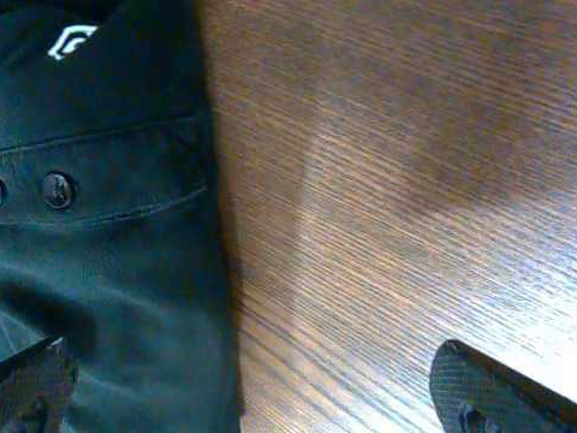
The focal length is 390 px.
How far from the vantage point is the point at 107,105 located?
4.89 inches

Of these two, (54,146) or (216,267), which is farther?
(216,267)

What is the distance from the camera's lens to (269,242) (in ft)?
0.51

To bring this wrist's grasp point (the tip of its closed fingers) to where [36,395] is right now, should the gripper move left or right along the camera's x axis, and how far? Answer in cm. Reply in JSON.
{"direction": "left", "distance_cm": 4.3}

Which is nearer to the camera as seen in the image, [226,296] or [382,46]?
[382,46]

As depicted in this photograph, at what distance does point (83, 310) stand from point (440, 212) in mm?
139

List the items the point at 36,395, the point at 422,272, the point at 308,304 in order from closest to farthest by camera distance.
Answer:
the point at 36,395 < the point at 422,272 < the point at 308,304

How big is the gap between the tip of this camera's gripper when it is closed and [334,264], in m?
0.06

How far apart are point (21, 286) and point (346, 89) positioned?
151mm

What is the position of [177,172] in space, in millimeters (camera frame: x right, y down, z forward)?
(-39, -15, 133)

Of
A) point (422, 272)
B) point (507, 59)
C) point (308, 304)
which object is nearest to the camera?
point (507, 59)

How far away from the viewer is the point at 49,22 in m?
0.13

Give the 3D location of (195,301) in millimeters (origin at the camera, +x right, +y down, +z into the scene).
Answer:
(-38, 34, 154)

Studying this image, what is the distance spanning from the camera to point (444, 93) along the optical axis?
114 millimetres

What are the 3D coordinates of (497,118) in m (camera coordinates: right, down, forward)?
(0.056, -0.027, 0.111)

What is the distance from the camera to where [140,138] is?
127 millimetres

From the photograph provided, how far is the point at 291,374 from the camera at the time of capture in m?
0.17

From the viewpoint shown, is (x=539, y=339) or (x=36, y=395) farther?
(x=539, y=339)

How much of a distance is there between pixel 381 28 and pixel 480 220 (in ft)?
0.21

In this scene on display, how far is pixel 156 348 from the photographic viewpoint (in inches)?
6.27

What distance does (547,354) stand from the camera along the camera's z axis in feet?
0.41

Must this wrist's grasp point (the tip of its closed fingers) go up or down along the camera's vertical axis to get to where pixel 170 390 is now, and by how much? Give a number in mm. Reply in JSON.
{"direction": "down", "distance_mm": 43}

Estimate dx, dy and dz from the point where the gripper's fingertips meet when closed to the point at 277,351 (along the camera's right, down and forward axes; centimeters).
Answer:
(0.4, 2.5, 7.8)

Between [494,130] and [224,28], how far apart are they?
94 mm

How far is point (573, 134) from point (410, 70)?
0.04 m

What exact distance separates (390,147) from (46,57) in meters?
0.12

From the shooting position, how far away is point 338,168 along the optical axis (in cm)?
13.5
